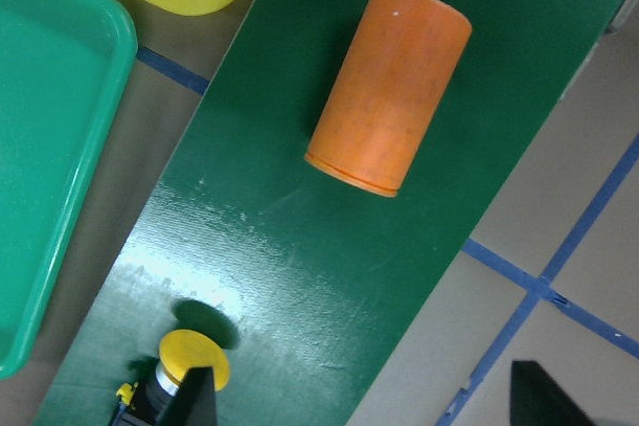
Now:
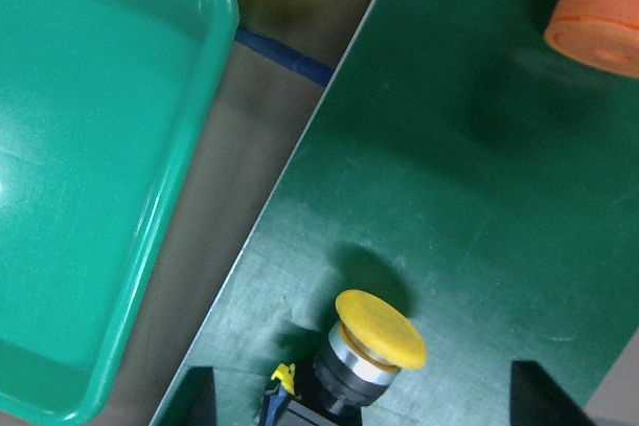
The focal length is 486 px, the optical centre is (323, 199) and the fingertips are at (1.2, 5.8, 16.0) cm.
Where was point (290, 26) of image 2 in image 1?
[185, 51]
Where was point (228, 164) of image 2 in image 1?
[134, 161]
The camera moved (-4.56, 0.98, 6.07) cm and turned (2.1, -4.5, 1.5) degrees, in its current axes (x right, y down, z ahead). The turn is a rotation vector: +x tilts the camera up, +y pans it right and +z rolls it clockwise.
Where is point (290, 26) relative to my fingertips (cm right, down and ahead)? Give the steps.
In image 1: (185, 51)
Lens distortion: small
Without the rotation = (185, 51) rotated by (-2.1, 4.5, -1.5) degrees = (223, 76)
Shift in x = 223 - 290 = -67 px
Pixels from centre = 223 - 323 = -100 px
Depth = (focal length × move right - pixels from centre × move ahead) / shift = (486 × (-4.56) - (-100) × 6.07) / (-67) = (-2216.16 - (-607)) / (-67) = -1609.16 / (-67) = 24.0 cm
Right of the camera = (x - centre x) × depth / focal length = (290 - 323) × 24.0 / 486 = -1.6 cm
Down from the camera = (y - centre y) × depth / focal length = (26 - 199) × 24.0 / 486 = -8.5 cm
From the fingertips = (right, down, depth) - fingertips = (-1.6, -8.5, 24.0) - (1.2, 5.8, 16.0) = (-2.8, -14.3, 8.0) cm
Between the fingers? no
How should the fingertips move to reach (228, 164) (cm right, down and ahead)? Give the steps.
In image 1: (134, 161)
Lens distortion: small
Without the rotation = (134, 161) rotated by (-2.1, 4.5, -1.5) degrees = (176, 184)
Shift in x = 176 - 228 = -52 px
Pixels from centre = 176 - 323 = -147 px
Depth = (focal length × move right - pixels from centre × move ahead) / shift = (486 × (-4.56) - (-147) × 6.07) / (-52) = (-2216.16 - (-892.29)) / (-52) = -1323.87 / (-52) = 25.5 cm
Right of the camera = (x - centre x) × depth / focal length = (228 - 323) × 25.5 / 486 = -5.0 cm
Down from the camera = (y - centre y) × depth / focal length = (164 - 199) × 25.5 / 486 = -1.8 cm
From the fingertips = (right, down, depth) - fingertips = (-5.0, -1.8, 25.5) - (1.2, 5.8, 16.0) = (-6.2, -7.6, 9.5) cm
Between the fingers? no
